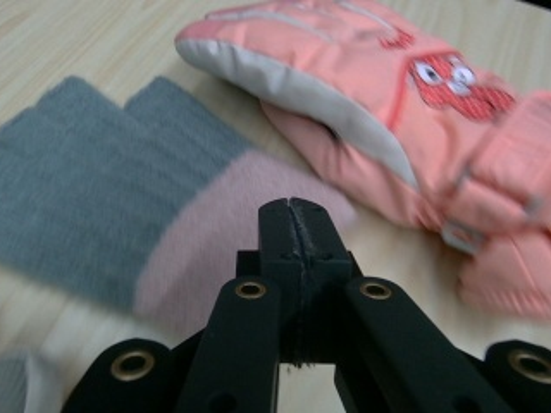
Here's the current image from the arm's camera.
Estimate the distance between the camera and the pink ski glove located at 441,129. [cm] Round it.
14 centimeters
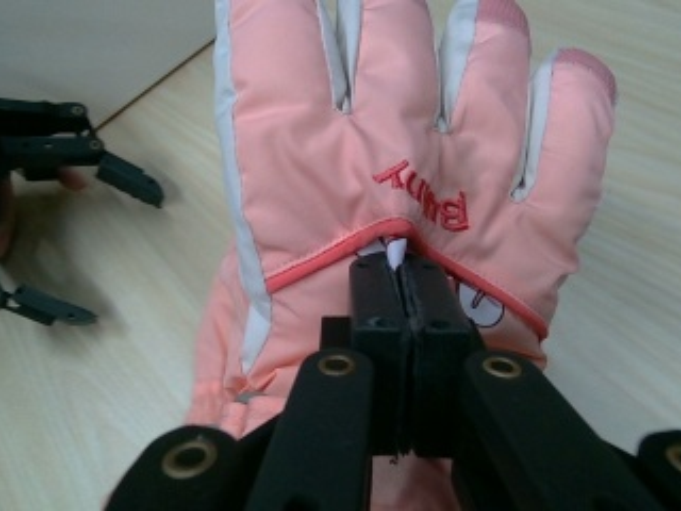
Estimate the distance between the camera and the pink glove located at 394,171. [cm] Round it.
10 centimeters
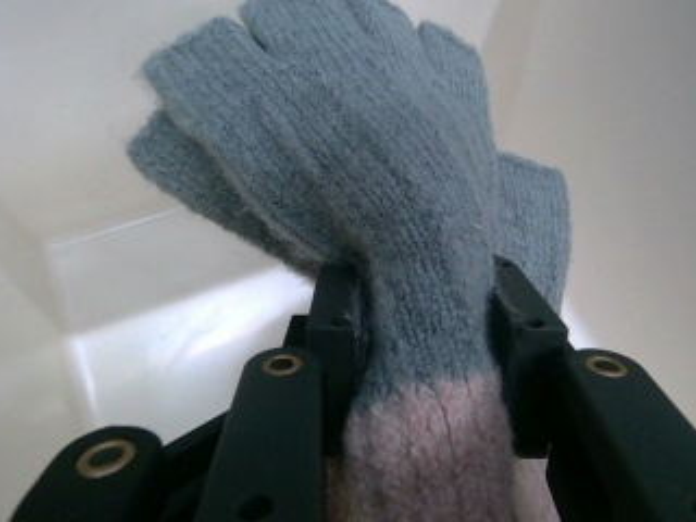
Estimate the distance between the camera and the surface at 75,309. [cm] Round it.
20 centimeters
